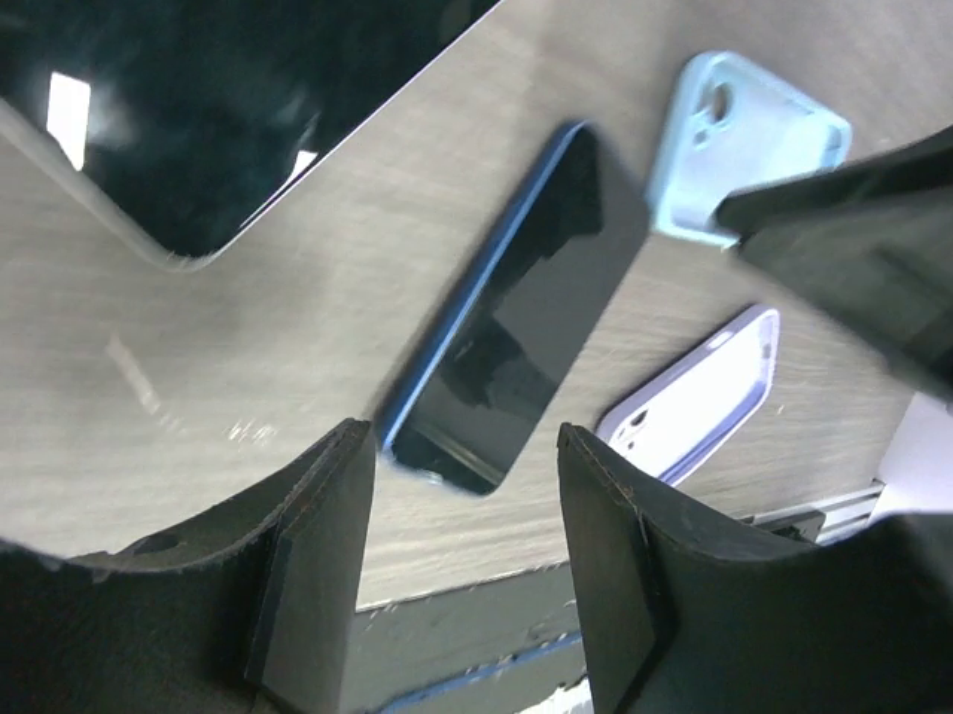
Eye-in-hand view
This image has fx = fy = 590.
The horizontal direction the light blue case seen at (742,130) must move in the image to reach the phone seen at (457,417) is left.
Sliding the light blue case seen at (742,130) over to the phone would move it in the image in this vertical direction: down.
